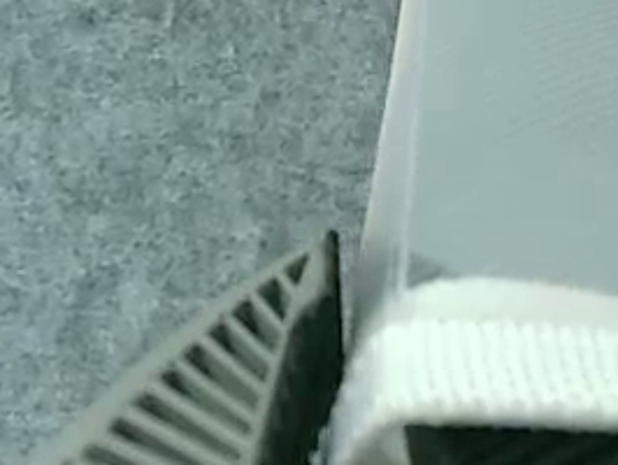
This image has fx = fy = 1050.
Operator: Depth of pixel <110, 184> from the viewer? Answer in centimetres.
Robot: ~27.2 centimeters.
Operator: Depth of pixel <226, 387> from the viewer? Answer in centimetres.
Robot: ~10.7 centimeters.
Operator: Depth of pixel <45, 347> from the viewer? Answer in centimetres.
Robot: ~28.0 centimeters.
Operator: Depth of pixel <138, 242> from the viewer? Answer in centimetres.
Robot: ~27.3 centimeters.
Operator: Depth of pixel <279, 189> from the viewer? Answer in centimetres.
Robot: ~26.7 centimeters.
